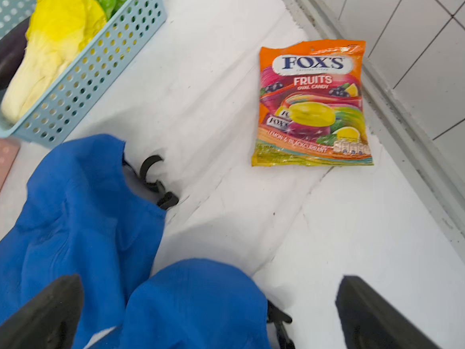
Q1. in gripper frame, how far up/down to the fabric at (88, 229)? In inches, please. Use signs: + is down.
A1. 3.4

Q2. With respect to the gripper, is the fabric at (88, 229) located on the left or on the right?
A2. left

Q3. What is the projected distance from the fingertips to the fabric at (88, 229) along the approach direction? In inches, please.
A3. 4.5

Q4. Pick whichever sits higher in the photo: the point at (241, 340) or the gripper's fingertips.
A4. the gripper's fingertips

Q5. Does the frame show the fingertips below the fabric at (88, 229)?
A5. yes

